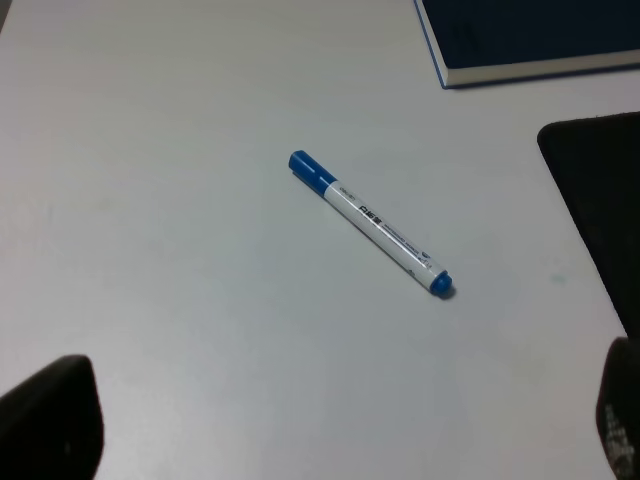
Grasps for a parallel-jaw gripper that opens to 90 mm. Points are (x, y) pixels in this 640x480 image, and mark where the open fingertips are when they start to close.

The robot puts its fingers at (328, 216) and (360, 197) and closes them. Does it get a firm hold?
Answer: Yes

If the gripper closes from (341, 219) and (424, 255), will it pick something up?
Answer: No

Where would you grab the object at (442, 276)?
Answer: [[345, 238], [383, 208]]

